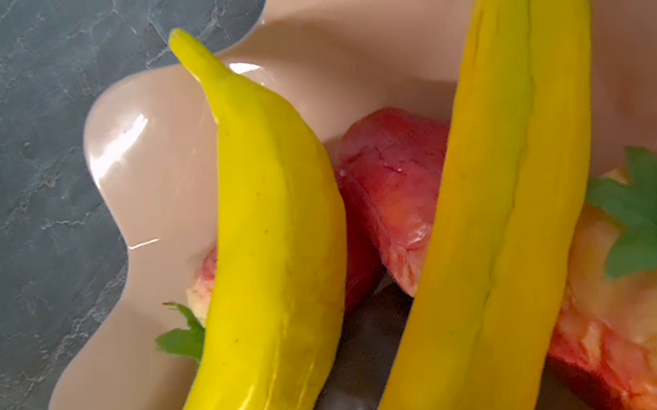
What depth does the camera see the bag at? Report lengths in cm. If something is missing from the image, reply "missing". missing
What's the distance from my viewpoint to the longer banana? Report lengths in cm. If something is missing from the image, reply "missing". Approximately 9.6 centimetres.
which one is more distant the surface at (423, 205) or the red green-leafed fruit seen at (651, 315)
If something is missing from the image, reply "missing". The surface at (423, 205).
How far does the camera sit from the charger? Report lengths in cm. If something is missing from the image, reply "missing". missing
